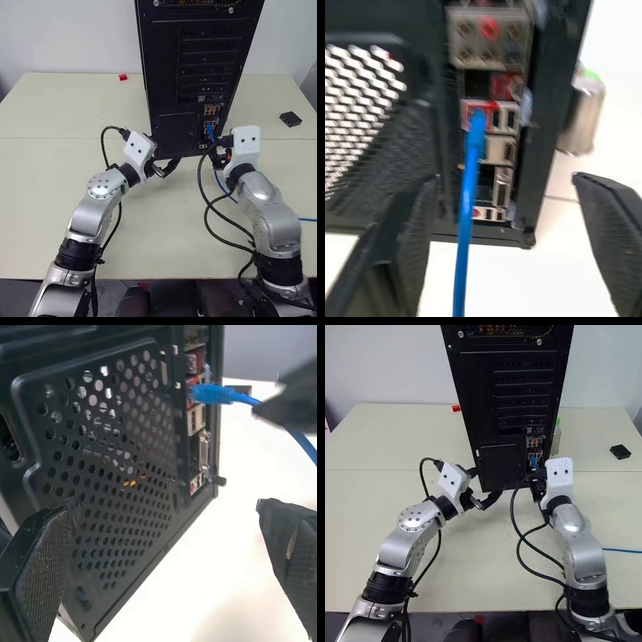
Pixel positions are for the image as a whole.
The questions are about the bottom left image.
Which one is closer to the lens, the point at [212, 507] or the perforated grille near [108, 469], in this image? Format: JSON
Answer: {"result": "perforated grille near [108, 469]"}
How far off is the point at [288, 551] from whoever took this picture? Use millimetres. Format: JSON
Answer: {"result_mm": 79}
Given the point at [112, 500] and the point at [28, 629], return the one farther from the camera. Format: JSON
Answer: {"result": "point at [112, 500]"}
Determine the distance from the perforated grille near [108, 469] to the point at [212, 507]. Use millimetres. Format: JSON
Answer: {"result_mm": 162}
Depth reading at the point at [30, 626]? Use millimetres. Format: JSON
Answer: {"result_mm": 59}
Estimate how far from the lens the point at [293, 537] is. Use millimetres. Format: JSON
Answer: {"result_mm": 77}
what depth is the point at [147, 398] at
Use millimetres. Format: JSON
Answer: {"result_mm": 153}
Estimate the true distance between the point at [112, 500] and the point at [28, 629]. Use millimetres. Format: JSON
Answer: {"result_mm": 97}
